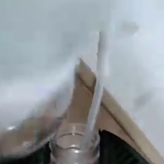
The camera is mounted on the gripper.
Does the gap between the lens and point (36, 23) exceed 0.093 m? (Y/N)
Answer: Y
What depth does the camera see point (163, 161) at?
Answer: ~0.183 m
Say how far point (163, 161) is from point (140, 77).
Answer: ~0.053 m
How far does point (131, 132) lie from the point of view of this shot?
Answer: ~0.178 m
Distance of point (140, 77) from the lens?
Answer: ~0.179 m
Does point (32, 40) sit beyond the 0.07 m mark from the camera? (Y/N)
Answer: Y
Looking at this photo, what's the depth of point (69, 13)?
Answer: ~0.169 m
